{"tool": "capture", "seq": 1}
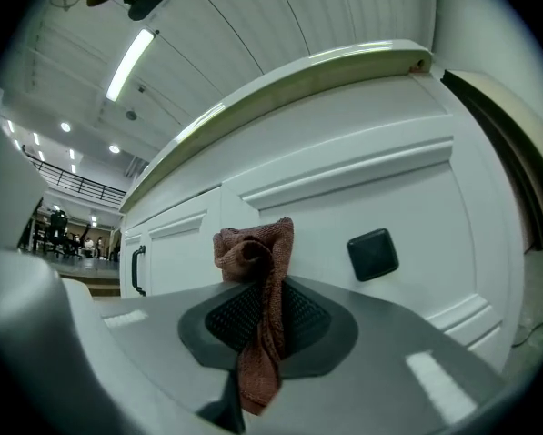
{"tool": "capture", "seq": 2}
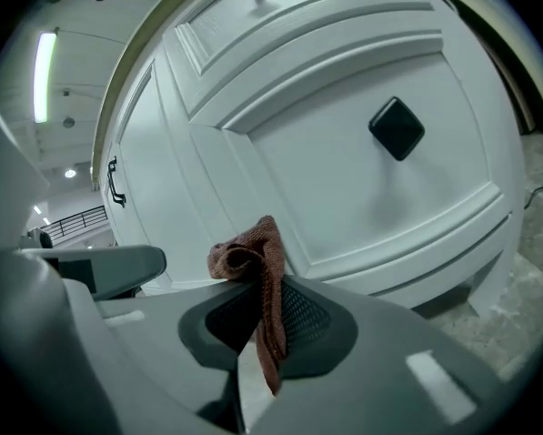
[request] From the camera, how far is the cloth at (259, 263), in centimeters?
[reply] Around 9.4 cm
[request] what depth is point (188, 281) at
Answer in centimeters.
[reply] Around 20.9 cm
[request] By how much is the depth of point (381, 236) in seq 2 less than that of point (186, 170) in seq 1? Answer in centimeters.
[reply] 14.5 cm
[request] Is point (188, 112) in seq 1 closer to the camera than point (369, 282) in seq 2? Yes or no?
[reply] No
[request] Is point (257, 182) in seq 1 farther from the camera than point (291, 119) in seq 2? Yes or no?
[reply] Yes
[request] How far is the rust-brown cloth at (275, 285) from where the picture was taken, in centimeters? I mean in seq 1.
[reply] Around 9.9 cm
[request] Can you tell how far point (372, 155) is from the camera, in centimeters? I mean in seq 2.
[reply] Around 7.5 cm
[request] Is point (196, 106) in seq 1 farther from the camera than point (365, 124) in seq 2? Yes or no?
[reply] Yes
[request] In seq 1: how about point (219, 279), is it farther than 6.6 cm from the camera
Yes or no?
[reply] Yes
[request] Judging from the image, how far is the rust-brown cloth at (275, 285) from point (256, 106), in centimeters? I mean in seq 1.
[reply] Around 21.7 cm
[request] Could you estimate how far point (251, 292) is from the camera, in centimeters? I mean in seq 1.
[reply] Around 8.9 cm
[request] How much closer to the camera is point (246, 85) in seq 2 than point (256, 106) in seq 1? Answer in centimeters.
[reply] 7.9 cm
